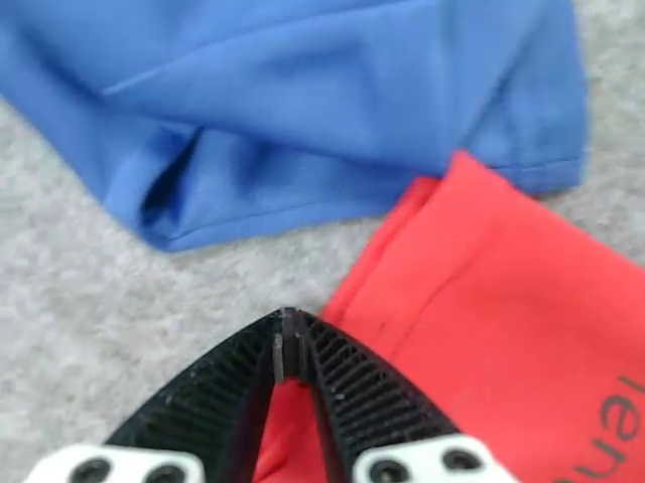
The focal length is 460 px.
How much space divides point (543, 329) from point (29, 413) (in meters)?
0.141

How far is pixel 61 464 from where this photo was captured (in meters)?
0.071

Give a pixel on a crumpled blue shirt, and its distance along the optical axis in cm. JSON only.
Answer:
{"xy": [303, 111], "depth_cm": 9.1}

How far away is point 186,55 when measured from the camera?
0.086m

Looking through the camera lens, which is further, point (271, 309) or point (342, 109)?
point (271, 309)

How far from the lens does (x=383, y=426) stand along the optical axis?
83 mm

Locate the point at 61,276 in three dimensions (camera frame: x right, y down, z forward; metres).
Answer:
(-0.067, 0.010, 0.123)

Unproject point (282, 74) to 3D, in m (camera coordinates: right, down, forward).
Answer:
(-0.006, -0.031, 0.087)

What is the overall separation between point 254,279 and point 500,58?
3.12 inches

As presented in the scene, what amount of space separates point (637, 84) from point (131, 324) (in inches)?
5.87

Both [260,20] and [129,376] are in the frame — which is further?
[129,376]

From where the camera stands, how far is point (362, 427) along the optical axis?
0.273 ft

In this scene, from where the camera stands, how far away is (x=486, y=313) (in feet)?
0.384

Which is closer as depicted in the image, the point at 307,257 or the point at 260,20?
the point at 260,20

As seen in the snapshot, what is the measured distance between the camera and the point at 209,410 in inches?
3.46

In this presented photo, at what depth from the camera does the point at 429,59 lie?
0.088 m

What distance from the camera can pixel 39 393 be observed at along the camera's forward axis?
0.128 meters

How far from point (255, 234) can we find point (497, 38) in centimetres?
7.1
